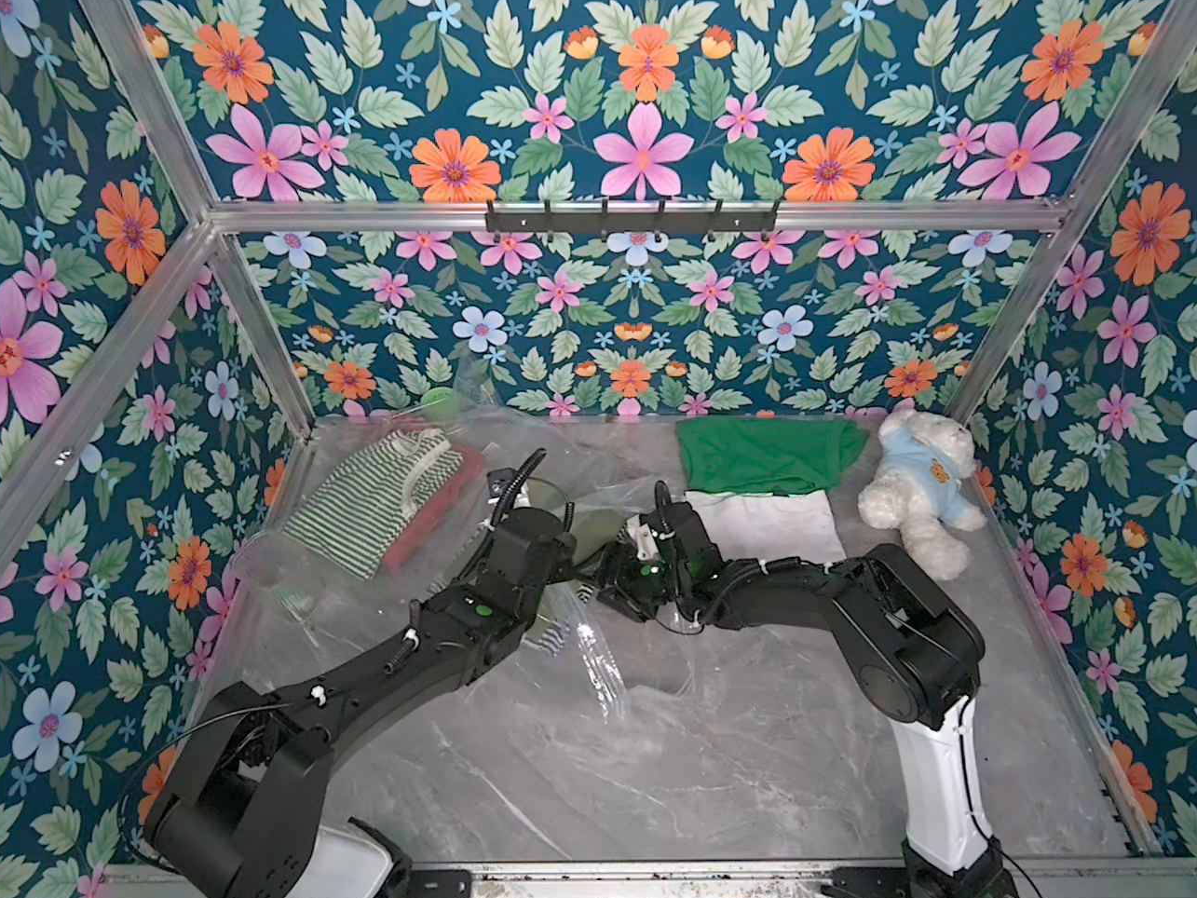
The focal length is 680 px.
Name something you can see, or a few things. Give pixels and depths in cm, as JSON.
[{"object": "red garment", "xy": [395, 545], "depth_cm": 101.3}, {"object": "green white striped garment", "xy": [346, 516], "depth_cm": 104.0}]
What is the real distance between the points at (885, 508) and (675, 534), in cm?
34.5
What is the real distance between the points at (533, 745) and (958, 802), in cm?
48.4
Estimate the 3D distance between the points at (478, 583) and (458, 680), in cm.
11.0
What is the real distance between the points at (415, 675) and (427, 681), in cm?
1.8
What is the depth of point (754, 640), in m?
0.957
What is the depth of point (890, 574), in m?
0.589
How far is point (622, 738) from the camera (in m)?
0.878
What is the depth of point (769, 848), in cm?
79.4
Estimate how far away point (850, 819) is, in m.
0.813
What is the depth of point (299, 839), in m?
0.446
